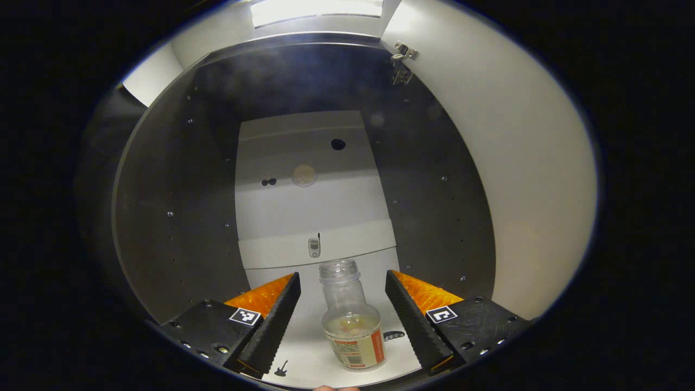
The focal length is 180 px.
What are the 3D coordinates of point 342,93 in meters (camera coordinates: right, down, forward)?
(-0.006, -0.282, 0.354)

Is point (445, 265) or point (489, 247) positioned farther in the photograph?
point (445, 265)

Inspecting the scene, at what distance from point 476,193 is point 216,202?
368mm

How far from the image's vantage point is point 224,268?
0.694 ft

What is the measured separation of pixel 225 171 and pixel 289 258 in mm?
231

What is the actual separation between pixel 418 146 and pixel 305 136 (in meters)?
0.270

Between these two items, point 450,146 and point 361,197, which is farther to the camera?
point 361,197

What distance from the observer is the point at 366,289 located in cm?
30.1

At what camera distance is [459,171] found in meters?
0.161

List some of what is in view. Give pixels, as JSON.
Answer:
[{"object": "bottle", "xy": [355, 339]}]

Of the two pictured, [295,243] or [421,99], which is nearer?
[421,99]

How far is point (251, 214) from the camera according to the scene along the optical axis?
1.024ft

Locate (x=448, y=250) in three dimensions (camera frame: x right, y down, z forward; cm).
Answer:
(13.5, 8.1, 18.9)

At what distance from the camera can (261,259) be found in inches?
11.33

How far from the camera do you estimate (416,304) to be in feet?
0.272

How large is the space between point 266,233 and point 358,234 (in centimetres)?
18.0

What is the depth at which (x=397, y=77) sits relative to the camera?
214 mm

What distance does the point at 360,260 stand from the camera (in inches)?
12.53
